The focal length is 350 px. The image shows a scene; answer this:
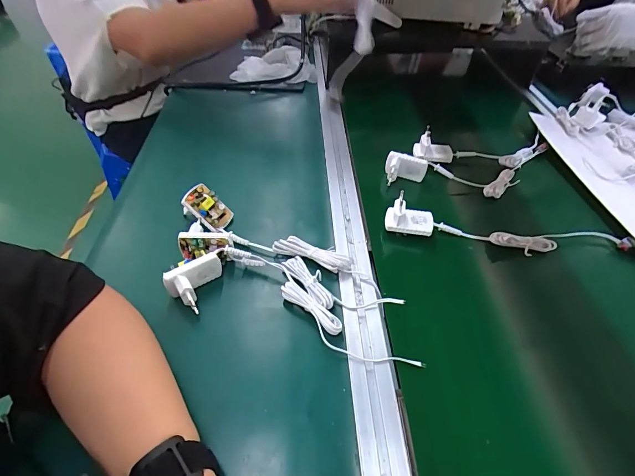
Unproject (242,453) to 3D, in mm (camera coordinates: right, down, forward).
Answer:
(-64, 185, 302)

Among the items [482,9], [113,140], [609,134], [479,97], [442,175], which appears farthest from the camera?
[113,140]

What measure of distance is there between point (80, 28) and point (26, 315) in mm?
732

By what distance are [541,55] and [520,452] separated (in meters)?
0.746

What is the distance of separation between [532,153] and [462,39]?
1.055 feet

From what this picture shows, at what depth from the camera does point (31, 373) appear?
26.2 cm

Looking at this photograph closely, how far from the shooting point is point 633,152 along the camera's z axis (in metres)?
0.619

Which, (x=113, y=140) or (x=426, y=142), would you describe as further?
(x=113, y=140)

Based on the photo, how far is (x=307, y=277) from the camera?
1.291 feet

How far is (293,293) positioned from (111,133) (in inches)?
36.27

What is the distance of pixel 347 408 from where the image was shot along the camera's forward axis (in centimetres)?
32.0

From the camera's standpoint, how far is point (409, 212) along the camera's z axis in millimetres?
470

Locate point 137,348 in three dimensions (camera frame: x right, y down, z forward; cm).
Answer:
(-14.1, 8.7, 27.7)

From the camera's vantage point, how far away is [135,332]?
28.6 centimetres

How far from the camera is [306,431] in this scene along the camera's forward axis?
31.4cm

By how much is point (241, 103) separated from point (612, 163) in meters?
0.703

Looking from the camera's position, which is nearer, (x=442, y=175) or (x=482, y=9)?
(x=442, y=175)

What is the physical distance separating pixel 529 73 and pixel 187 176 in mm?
907

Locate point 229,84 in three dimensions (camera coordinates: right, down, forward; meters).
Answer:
(-0.183, -0.319, 0.732)

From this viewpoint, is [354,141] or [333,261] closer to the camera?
[333,261]

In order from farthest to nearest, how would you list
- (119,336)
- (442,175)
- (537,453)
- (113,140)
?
(113,140)
(442,175)
(537,453)
(119,336)

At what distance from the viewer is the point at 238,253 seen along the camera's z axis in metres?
0.406

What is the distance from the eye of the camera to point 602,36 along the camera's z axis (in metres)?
0.738
